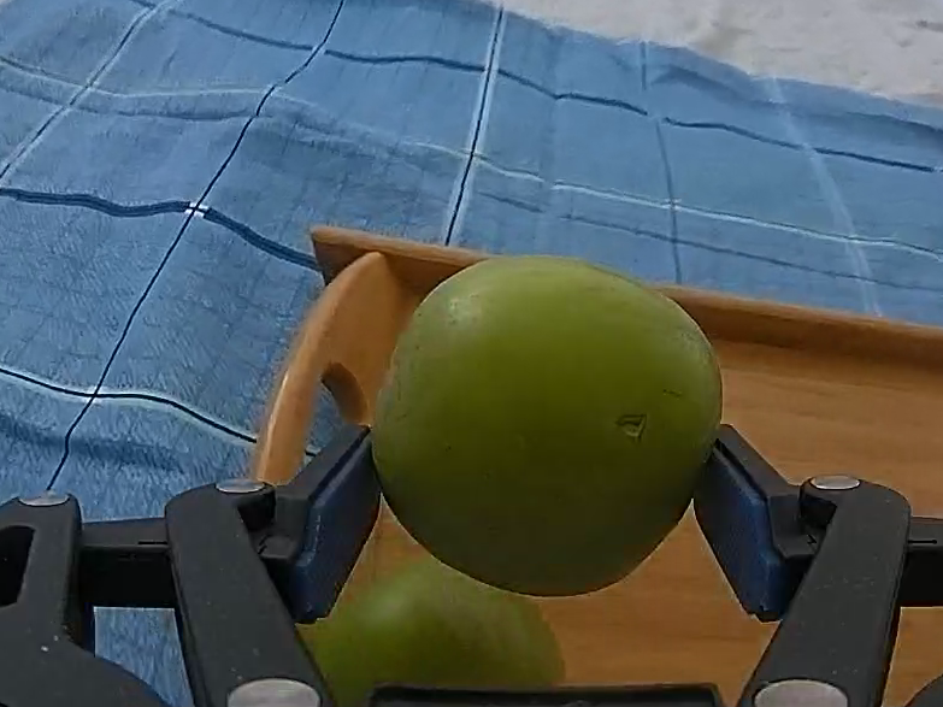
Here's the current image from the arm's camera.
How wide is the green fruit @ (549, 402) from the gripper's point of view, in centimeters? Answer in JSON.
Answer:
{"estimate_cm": 4.8}
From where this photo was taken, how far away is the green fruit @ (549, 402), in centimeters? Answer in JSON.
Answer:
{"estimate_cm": 12.2}
